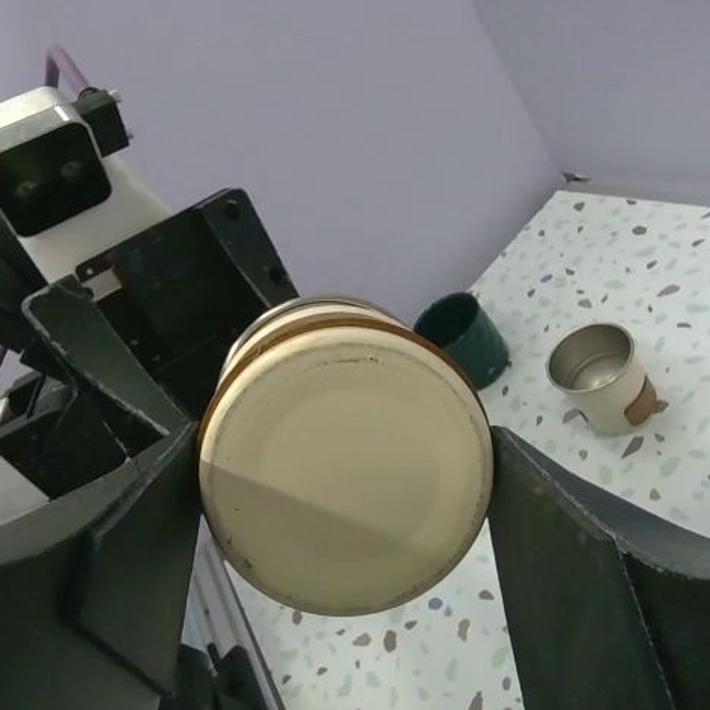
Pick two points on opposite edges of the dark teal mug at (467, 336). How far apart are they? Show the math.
Real size ≈ 11.3 cm
Opposite edges: (433, 303), (502, 371)
Size in the image = √((502 − 433)² + (371 − 303)²) = 97 px
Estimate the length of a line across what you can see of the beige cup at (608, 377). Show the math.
Real size ≈ 10.4 cm
Opposite edges: (568, 334), (648, 420)
Size in the image = √((648 − 568)² + (420 − 334)²) = 117 px
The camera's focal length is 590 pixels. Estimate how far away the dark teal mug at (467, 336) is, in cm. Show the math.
Distance from the camera = focal length × real size / size in the image = 590 × 11.3 / 97 = 68.7 cm
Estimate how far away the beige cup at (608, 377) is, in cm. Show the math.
Distance from the camera = focal length × real size / size in the image = 590 × 10.4 / 117 = 52.4 cm
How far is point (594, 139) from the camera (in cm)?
76.2
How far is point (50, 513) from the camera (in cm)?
9.0
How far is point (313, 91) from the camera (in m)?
0.686
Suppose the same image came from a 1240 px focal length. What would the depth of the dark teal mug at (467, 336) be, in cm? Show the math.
Distance from the camera = focal length × real size / size in the image = 1240 × 11.3 / 97 = 144.5 cm
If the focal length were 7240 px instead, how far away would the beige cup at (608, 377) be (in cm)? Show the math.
Distance from the camera = focal length × real size / size in the image = 7240 × 10.4 / 117 = 643.6 cm
